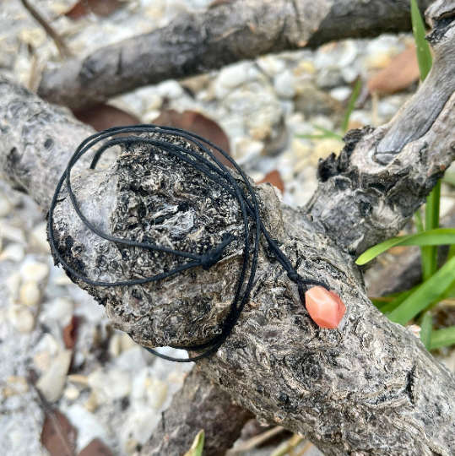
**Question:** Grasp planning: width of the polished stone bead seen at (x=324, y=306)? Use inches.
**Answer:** 0.3 inches.

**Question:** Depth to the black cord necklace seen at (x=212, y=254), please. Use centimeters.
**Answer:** 15.4 centimeters.

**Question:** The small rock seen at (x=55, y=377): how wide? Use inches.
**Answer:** 0.3 inches.

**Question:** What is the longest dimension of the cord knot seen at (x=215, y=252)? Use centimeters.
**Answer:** 1.1 centimeters.

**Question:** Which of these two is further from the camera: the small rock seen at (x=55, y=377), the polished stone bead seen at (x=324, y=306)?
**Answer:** The small rock.

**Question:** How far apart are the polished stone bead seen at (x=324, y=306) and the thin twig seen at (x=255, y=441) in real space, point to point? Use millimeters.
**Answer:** 98 millimeters.

